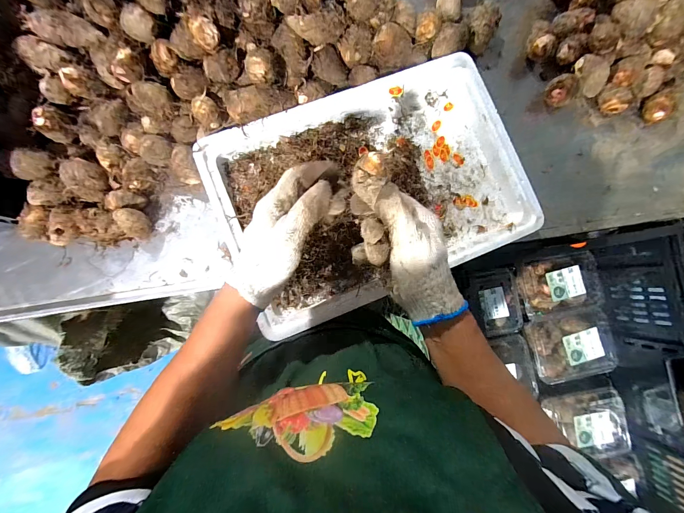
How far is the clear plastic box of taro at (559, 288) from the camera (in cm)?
63.6
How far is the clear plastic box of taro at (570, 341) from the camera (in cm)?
64.6
